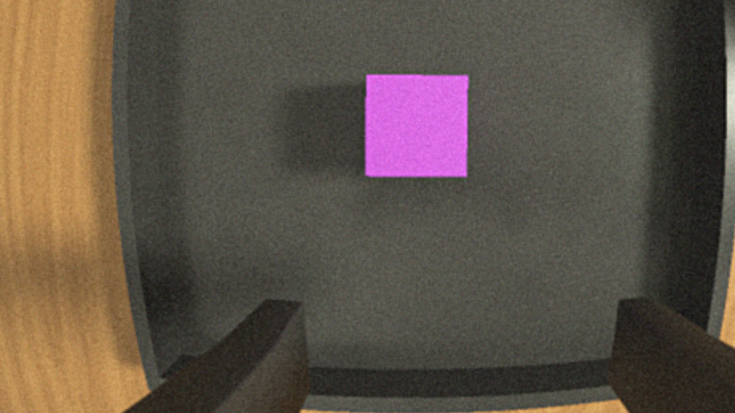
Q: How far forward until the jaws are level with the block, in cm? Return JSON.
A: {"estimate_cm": 5.1}
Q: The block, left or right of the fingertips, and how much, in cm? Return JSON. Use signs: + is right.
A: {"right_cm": -1.1}
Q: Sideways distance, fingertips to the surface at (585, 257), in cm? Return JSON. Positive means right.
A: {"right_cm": 5.6}
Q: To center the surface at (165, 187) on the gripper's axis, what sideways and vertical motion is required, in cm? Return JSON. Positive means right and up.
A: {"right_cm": -11.6, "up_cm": 2.5}
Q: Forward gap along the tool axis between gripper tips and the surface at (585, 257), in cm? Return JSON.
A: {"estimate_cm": 8.2}
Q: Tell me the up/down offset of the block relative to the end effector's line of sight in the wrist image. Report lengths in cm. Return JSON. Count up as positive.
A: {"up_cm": 4.9}
